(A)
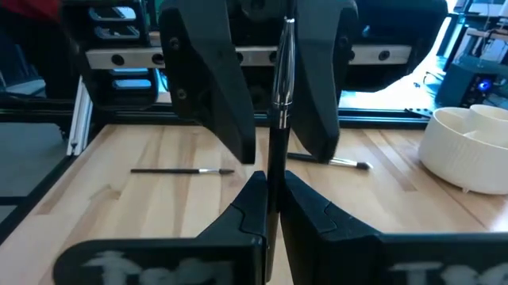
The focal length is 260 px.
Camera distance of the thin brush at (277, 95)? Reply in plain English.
From the viewpoint of this photo, the thin brush at (277, 95) is 0.089 metres away.

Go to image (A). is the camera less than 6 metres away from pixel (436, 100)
Yep

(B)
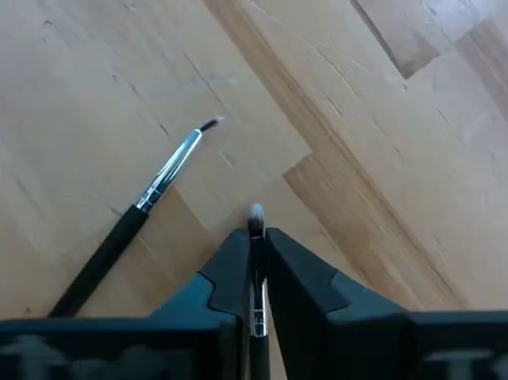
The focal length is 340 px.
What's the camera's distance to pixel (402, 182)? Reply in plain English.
The distance between the lens and pixel (402, 182) is 0.120 metres.

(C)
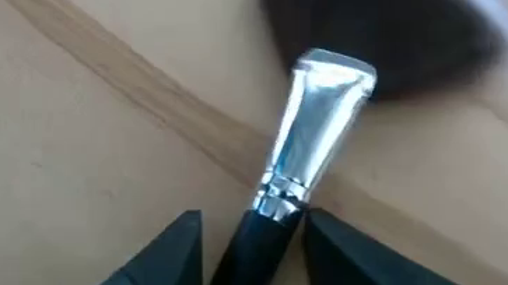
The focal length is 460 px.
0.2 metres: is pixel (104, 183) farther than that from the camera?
Nope

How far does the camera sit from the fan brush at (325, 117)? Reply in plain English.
The depth of the fan brush at (325, 117) is 0.098 metres.

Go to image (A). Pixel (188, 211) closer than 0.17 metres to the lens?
Nope

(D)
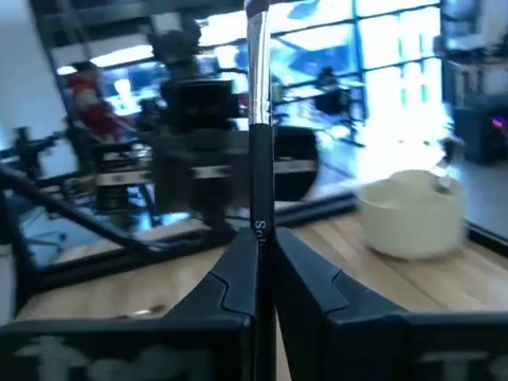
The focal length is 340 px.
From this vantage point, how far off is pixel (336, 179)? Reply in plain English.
The range from the camera to pixel (336, 179) is 3.347 metres.

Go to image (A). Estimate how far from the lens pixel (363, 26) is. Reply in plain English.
The camera sees pixel (363, 26) at a depth of 0.135 metres.

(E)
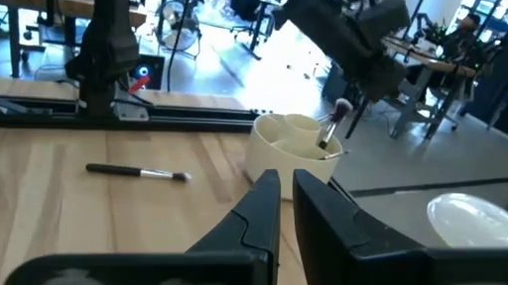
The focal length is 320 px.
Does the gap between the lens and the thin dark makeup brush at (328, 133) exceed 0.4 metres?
Yep

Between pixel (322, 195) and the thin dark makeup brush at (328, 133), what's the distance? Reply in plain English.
Between pixel (322, 195) and the thin dark makeup brush at (328, 133), the distance is 0.460 metres.

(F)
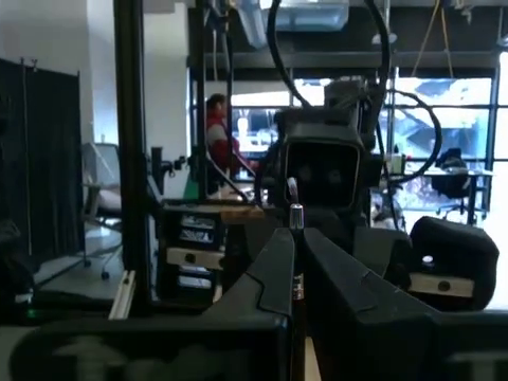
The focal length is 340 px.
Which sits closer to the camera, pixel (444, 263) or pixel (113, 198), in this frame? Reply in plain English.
In the comparison between pixel (444, 263) and pixel (113, 198), the closer to the camera is pixel (444, 263).

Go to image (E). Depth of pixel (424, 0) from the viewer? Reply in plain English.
The distance from the camera to pixel (424, 0) is 3.596 metres.

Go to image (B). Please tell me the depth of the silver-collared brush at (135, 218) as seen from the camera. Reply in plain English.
Along the camera's viewing axis, the silver-collared brush at (135, 218) is 0.098 metres out.

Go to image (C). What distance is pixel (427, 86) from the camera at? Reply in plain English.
The camera depth at pixel (427, 86) is 0.109 metres.

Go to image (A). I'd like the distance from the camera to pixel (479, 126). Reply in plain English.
The camera sees pixel (479, 126) at a depth of 0.385 metres.

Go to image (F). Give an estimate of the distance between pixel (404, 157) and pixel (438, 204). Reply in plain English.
As the crow flies, pixel (404, 157) to pixel (438, 204) is 0.914 metres.

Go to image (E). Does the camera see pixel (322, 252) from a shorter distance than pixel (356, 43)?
Yep

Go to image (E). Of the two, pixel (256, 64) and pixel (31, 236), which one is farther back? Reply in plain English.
Of pixel (256, 64) and pixel (31, 236), the more remote from the camera is pixel (256, 64).

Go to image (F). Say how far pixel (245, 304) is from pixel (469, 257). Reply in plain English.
A string stretched from pixel (245, 304) to pixel (469, 257) would measure 0.168 metres.

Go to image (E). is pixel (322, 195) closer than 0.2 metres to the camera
Yep

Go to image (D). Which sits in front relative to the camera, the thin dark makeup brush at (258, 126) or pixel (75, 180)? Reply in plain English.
Looking at the thin dark makeup brush at (258, 126) and pixel (75, 180), the camera sits closer to the thin dark makeup brush at (258, 126).

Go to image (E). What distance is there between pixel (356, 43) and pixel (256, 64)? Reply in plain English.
The Euclidean distance from pixel (356, 43) to pixel (256, 64) measures 3.757 metres.

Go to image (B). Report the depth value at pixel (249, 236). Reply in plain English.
Pixel (249, 236) lies at roughly 0.100 metres from the camera.

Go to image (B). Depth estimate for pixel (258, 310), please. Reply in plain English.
Pixel (258, 310) lies at roughly 0.104 metres from the camera.

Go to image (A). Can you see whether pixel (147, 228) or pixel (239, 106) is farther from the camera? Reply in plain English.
Of pixel (147, 228) and pixel (239, 106), the one with the larger depth is pixel (147, 228).

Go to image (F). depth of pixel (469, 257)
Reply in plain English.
Pixel (469, 257) lies at roughly 0.180 metres from the camera.

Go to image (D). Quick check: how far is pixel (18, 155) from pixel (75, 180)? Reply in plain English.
Taking depth into account, pixel (18, 155) and pixel (75, 180) are 0.281 metres apart.

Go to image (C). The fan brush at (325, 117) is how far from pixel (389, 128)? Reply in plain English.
The Euclidean distance from pixel (389, 128) to the fan brush at (325, 117) measures 0.020 metres.

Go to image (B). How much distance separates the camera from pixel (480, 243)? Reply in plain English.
The z-distance from the camera to pixel (480, 243) is 0.126 metres.

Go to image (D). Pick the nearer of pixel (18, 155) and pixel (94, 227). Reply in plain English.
In the comparison between pixel (18, 155) and pixel (94, 227), the closer to the camera is pixel (94, 227).

